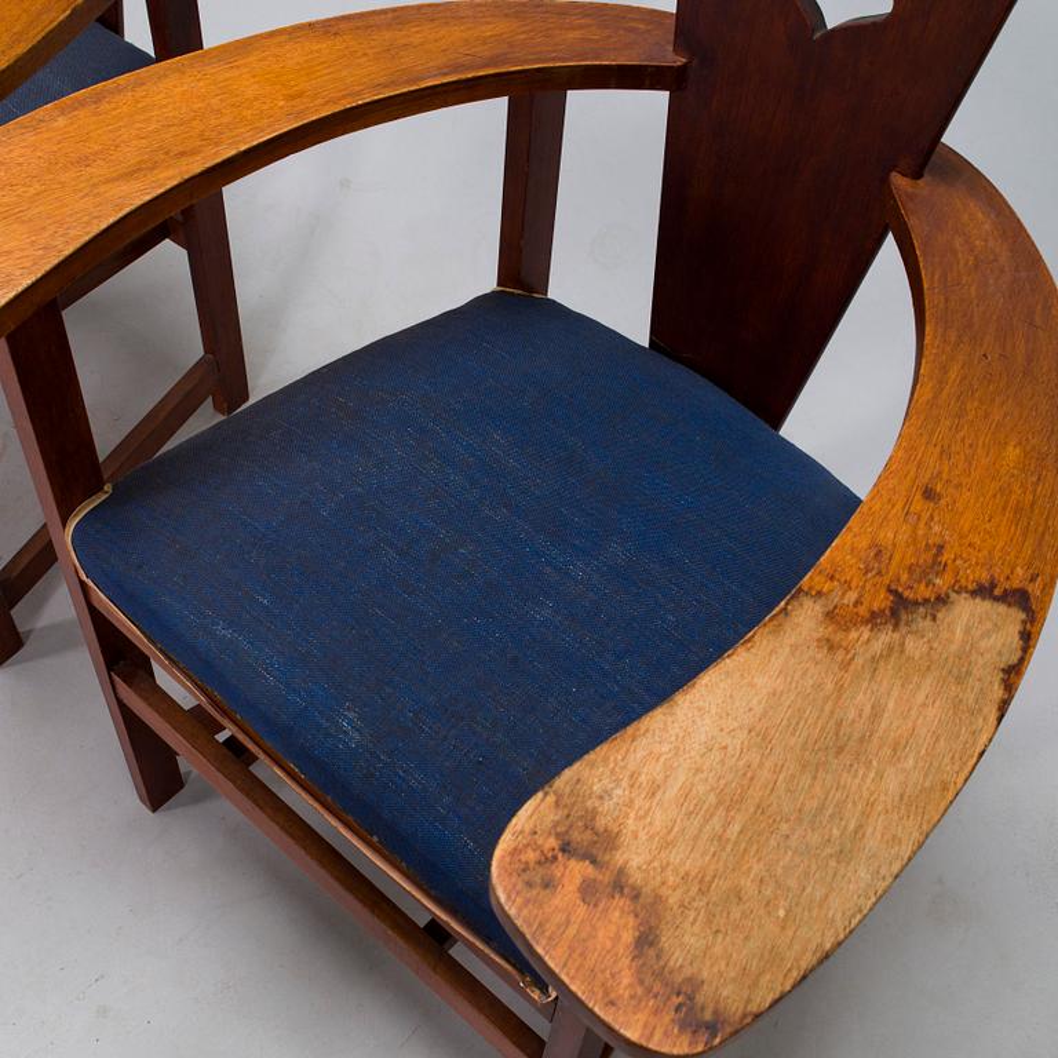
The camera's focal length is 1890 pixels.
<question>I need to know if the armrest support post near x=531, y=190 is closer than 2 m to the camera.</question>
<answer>Yes</answer>
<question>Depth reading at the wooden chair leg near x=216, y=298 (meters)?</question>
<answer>About 2.04 m from the camera.</answer>
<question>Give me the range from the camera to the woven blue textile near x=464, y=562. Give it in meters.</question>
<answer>Its depth is about 1.40 m.</answer>
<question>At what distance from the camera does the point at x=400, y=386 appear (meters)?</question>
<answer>The point at x=400, y=386 sits about 1.52 m away.</answer>
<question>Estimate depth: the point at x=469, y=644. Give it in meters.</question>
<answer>About 1.36 m.</answer>
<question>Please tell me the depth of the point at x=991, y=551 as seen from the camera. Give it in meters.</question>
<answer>About 1.20 m.</answer>
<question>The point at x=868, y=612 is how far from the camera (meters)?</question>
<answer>I'd say 1.16 m.</answer>
